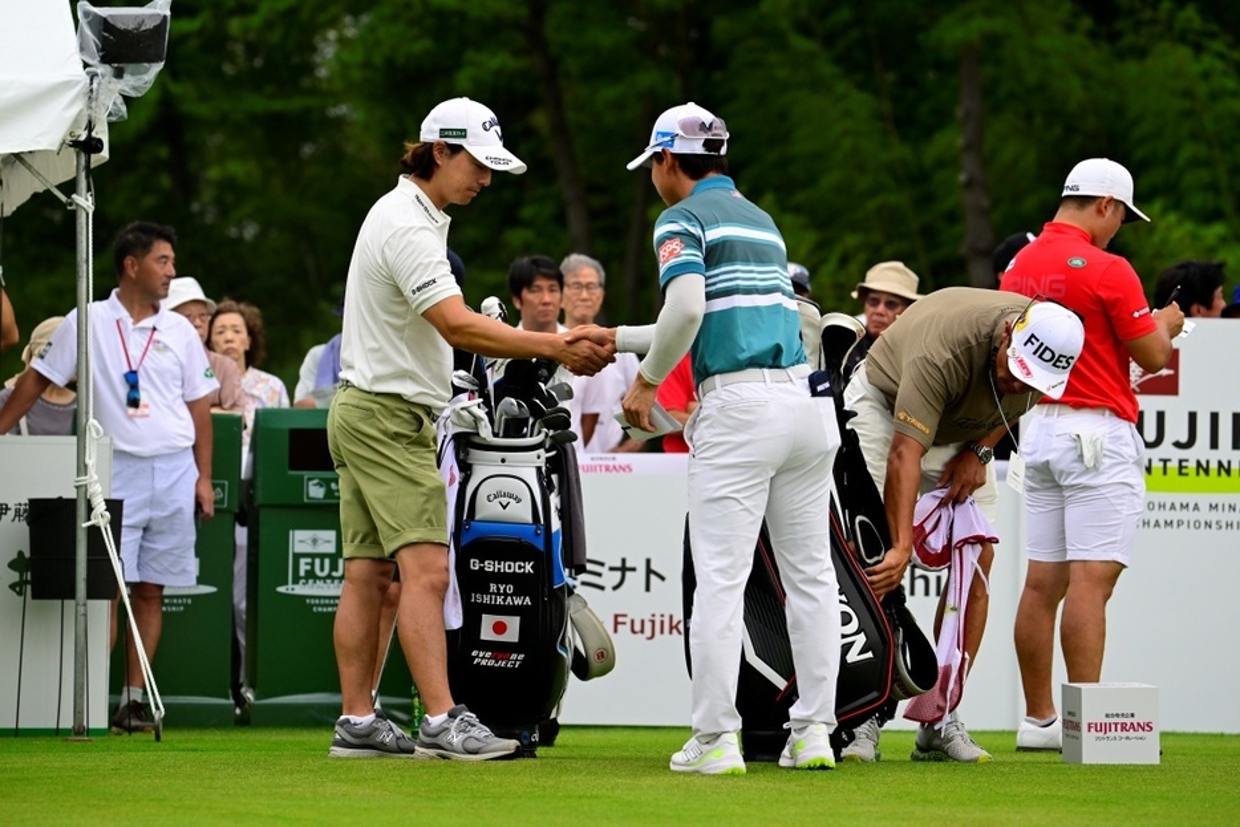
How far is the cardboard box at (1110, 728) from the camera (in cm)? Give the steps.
Opposite edges: (1061, 724), (1159, 724)
Actual span: about 34.2 cm
Span in pixels = 1159 - 1061 = 98 px
Focal length: about 4100 px
Depth = focal length * actual span / span in pixels = 4100 * 34.2 / 98 = 1430.8 cm
